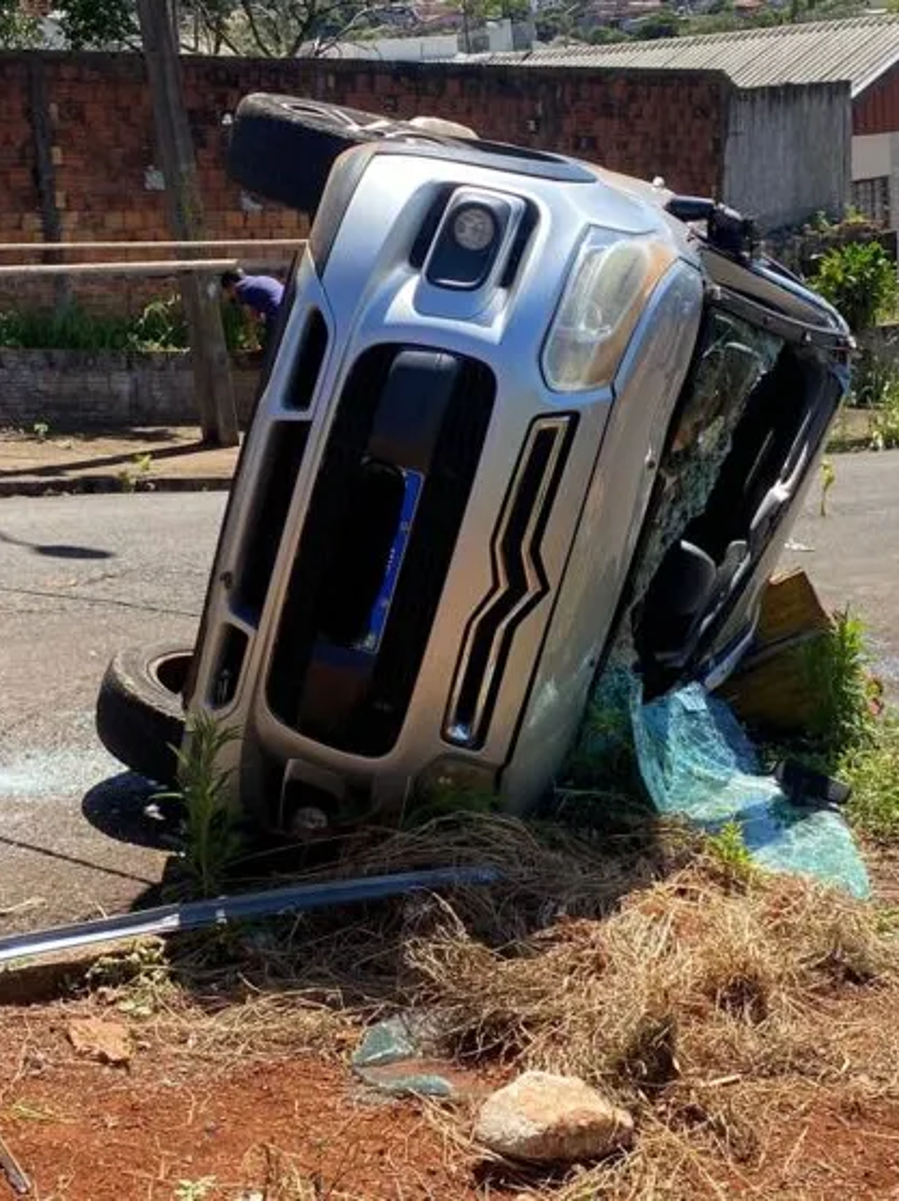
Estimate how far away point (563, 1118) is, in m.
3.408
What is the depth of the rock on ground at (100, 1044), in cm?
385.4
